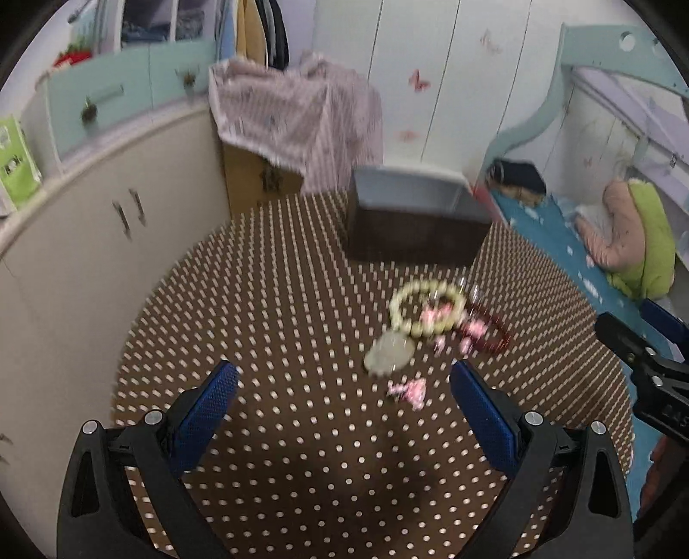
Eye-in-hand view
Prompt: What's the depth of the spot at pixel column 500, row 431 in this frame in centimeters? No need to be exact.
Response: 7 cm.

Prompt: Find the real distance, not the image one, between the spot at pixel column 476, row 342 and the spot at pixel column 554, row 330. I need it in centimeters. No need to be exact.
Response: 13 cm.

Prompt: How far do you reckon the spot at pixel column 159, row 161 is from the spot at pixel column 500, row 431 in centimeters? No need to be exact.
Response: 93 cm.

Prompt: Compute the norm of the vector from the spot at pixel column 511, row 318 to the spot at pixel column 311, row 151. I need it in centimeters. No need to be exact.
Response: 75 cm.

